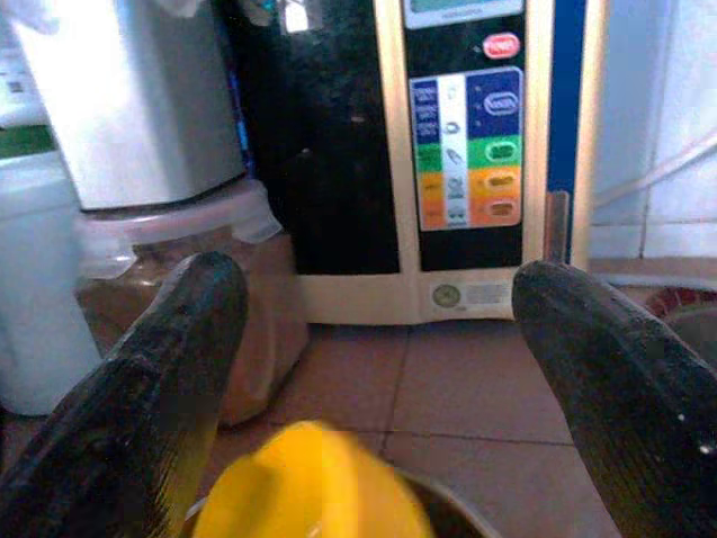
Assess if the point at (169, 142) is at a larger distance from the camera than the point at (644, 472).
yes

Assess if the point at (369, 254) is at a larger distance from the camera than the point at (628, 404).
yes

Assess if the point at (546, 351) is at a larger distance from the camera than the point at (233, 152).
no

What's the length of the vector from the point at (644, 472) to the point at (369, 254), in millimeters?
about 279 millimeters

What's the depth of the point at (460, 184) in this frame, in millimeters?
about 304 millimeters

Not the pixel distance, the real one: how far is the point at (233, 152) from the point at (628, 404), in millimeters?
about 289 millimeters

